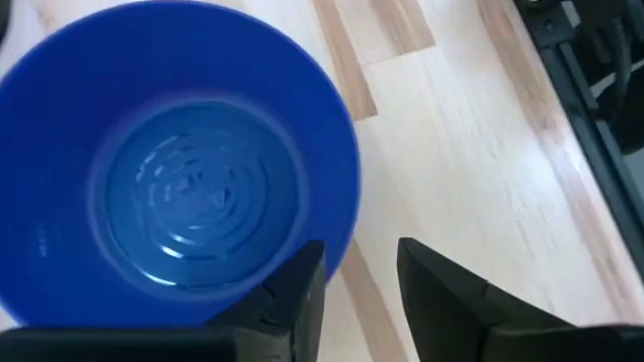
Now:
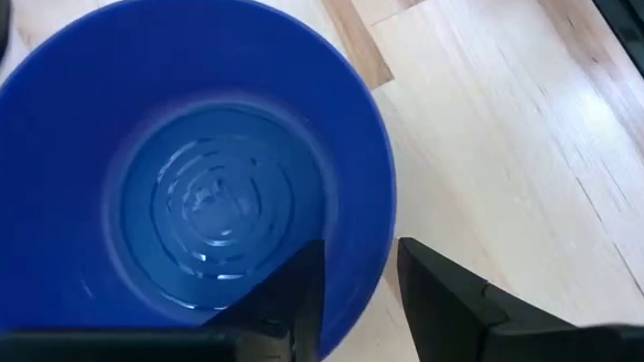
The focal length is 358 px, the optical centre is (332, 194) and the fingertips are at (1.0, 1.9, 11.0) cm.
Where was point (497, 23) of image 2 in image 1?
[470, 83]
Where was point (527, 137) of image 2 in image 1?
[482, 181]
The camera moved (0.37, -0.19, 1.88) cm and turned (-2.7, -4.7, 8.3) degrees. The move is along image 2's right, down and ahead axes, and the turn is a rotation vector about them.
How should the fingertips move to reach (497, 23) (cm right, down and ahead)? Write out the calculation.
In image 1: (470, 83)
Lens distortion: small
With the camera's turn undone = (470, 83) rotated by (2.7, 4.7, -8.3) degrees = (488, 38)
Parallax in y = 38 - 23 = 15 px
Pixels from centre = 38 - 194 = -156 px
Depth = (focal length * move down - pixels from centre * move ahead) / parallax = (358 * (-0.19) - (-156) * 1.88) / 15 = (-68.02 - (-293.28)) / 15 = 225.26 / 15 = 15.0 cm
Right of the camera = (x - centre x) * depth / focal length = (497 - 332) * 15.0 / 358 = 6.9 cm
Down from the camera = (y - centre y) * depth / focal length = (23 - 194) * 15.0 / 358 = -7.2 cm
From the fingertips = (right, down, depth) - fingertips = (6.9, -7.2, 15.0) - (1.0, 1.9, 11.0) = (5.9, -9.1, 4.0) cm
If I closed now, would that point be between the fingertips? no
